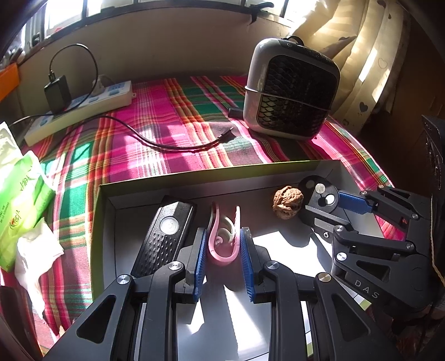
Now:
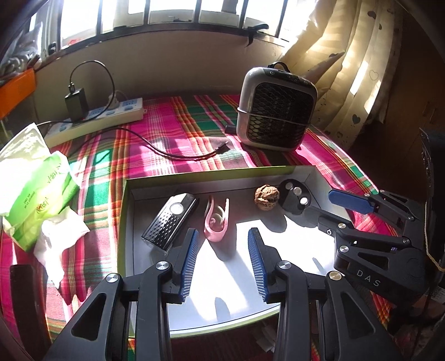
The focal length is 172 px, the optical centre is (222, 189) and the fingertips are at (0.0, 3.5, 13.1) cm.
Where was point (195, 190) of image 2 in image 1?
[194, 194]
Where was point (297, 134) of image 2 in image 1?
[315, 121]
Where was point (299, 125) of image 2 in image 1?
[319, 109]
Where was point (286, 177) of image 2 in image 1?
[308, 174]
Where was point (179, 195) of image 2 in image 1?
[172, 203]
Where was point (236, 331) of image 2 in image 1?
out of view
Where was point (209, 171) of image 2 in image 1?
[212, 170]
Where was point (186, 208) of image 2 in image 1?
[182, 223]
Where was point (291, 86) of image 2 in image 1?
[312, 62]
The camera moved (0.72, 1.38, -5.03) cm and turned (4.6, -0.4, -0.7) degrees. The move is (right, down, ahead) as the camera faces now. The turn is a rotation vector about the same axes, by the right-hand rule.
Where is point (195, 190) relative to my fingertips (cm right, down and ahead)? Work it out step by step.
Same point in image 1: (194, 194)
Lens distortion: small
Corrected for the turn = (194, 194) rotated by (-4.6, 0.4, 0.7) degrees = (195, 208)
Shift in y = 208 - 190 = 18 px
Pixels from centre = 208 - 189 = 19 px
Depth = (focal length × move down - pixels from centre × move ahead) / shift = (172 × 1.38 - 19 × (-5.03)) / 18 = (237.36 - (-95.57)) / 18 = 332.93 / 18 = 18.5 cm
Right of the camera = (x - centre x) × depth / focal length = (195 - 222) × 18.5 / 172 = -2.9 cm
Down from the camera = (y - centre y) × depth / focal length = (190 - 189) × 18.5 / 172 = 0.1 cm
From the fingertips = (right, down, depth) - fingertips = (-2.9, 0.1, 18.5) - (0.0, 3.5, 13.1) = (-2.9, -3.4, 5.4) cm
Would closing now pinch that exact spot? no
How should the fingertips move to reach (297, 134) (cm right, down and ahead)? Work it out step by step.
Same point in image 1: (315, 121)
Lens distortion: too large to triangulate
Estimated depth ≈ 24.3 cm
Right of the camera ≈ 11.8 cm
Down from the camera ≈ -8.6 cm
From the fingertips = (right, down, depth) - fingertips = (11.8, -8.6, 24.3) - (0.0, 3.5, 13.1) = (11.8, -12.1, 11.2) cm
Would closing now pinch that exact spot? no
